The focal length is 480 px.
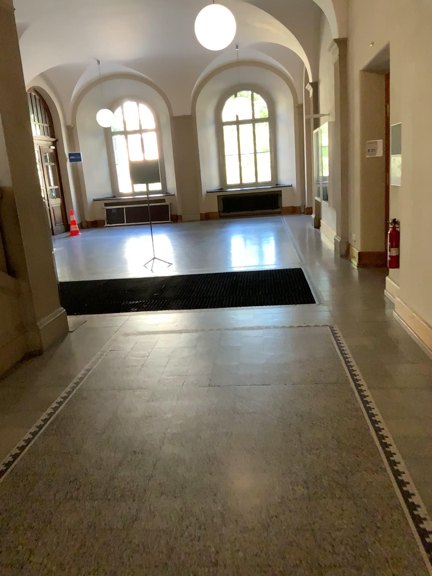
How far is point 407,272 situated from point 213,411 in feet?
7.37

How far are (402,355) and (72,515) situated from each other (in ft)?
8.83

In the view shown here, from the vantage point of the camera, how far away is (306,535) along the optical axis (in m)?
2.01

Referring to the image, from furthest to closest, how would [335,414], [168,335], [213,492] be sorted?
[168,335], [335,414], [213,492]

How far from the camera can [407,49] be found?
3820 mm

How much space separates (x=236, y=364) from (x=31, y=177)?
8.10 ft

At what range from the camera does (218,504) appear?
2.24m

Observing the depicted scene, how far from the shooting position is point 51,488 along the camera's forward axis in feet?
8.01

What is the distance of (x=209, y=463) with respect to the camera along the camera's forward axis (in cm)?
256

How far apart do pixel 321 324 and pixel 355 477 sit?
2.36 meters

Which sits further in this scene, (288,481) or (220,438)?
(220,438)

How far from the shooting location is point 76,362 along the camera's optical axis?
4.11 meters

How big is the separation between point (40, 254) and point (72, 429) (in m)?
2.12

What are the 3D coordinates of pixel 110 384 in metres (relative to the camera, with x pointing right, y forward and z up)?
(-0.79, 3.60, -0.78)

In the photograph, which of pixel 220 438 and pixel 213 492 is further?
pixel 220 438

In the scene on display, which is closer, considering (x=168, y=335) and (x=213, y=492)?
(x=213, y=492)

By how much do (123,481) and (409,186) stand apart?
10.7ft

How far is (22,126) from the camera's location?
4.23 meters

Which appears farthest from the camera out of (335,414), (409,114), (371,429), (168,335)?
(168,335)

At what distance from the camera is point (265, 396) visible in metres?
3.26

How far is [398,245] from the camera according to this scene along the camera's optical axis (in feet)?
14.6

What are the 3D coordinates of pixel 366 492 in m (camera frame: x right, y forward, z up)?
(0.71, 2.24, -0.99)

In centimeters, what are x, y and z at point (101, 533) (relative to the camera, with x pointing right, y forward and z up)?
(-50, 211, -111)
